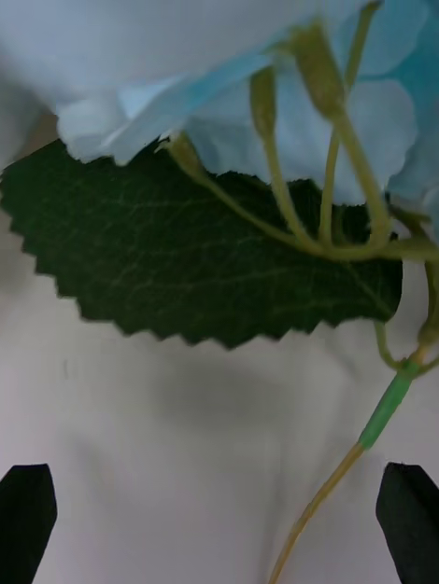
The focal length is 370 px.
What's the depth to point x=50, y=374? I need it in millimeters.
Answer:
136 mm.
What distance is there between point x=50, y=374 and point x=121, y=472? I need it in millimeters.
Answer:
48 mm.
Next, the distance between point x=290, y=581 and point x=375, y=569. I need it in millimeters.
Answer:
35 mm.
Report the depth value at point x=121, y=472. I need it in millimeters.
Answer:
144 mm.
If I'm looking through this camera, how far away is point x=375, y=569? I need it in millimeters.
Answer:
143 mm.
